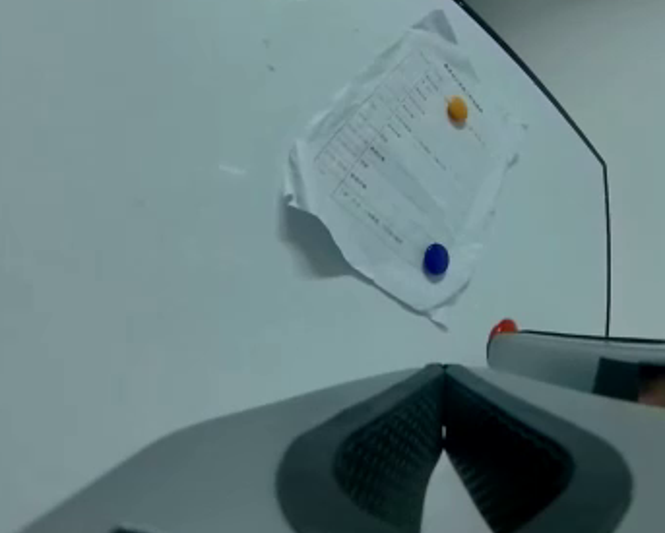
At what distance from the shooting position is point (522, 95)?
33.4 centimetres

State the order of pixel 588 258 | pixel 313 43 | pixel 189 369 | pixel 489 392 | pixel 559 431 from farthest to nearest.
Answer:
pixel 588 258, pixel 313 43, pixel 189 369, pixel 489 392, pixel 559 431

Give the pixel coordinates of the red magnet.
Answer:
(501, 328)

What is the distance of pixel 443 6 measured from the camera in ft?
0.892

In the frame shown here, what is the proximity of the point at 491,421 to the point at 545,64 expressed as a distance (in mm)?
1410

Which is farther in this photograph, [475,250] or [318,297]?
[475,250]

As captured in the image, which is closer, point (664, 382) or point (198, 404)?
point (664, 382)

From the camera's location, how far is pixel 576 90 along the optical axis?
0.702 metres

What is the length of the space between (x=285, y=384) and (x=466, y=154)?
0.279 meters

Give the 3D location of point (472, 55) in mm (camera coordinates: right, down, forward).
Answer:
(165, -278, 290)

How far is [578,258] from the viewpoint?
39.0 centimetres

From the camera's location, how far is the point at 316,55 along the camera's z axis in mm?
214

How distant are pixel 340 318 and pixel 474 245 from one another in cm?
16.2

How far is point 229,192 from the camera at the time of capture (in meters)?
0.197

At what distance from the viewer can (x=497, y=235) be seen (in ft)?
0.982

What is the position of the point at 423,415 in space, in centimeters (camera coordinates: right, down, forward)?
(2.8, 5.2, 9.4)

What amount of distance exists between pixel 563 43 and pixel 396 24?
122.5 centimetres

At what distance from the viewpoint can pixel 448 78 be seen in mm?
272
